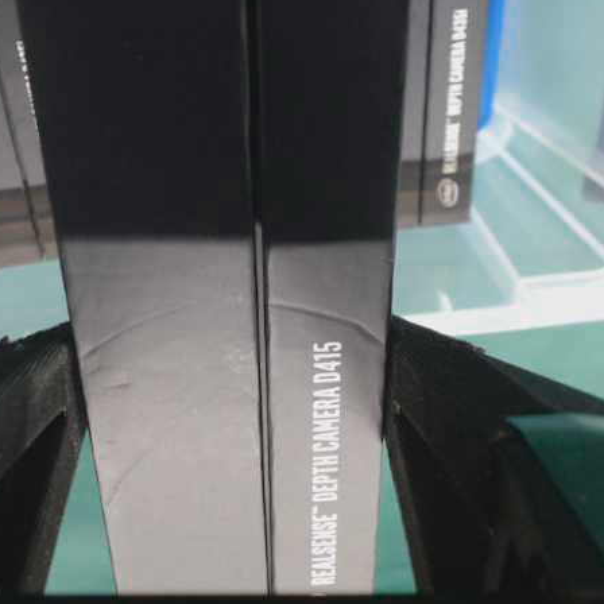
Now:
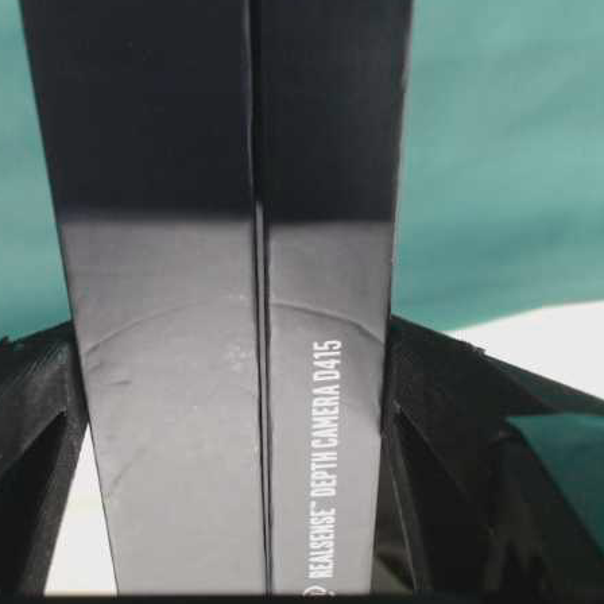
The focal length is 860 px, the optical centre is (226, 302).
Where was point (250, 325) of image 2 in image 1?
moved
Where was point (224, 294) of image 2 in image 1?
moved
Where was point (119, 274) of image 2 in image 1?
moved
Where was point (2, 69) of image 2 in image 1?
hidden
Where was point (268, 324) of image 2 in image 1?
moved
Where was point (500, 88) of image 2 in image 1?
hidden
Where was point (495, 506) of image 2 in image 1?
on the gripper
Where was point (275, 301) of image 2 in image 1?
moved
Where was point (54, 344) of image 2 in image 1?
on the gripper
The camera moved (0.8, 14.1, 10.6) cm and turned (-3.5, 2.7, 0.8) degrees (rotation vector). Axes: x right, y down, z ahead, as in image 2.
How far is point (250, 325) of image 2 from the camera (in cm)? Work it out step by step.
Same point in image 1: it moved, so can't triangulate
Depth ≈ 14.4 cm
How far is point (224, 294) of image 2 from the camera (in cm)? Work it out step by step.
Same point in image 1: it moved, so can't triangulate
Depth ≈ 14.1 cm
